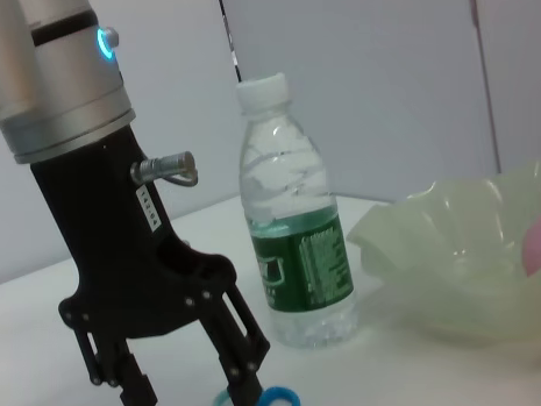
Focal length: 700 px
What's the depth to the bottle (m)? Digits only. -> 0.435
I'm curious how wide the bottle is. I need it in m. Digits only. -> 0.058
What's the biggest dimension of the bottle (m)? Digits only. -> 0.174
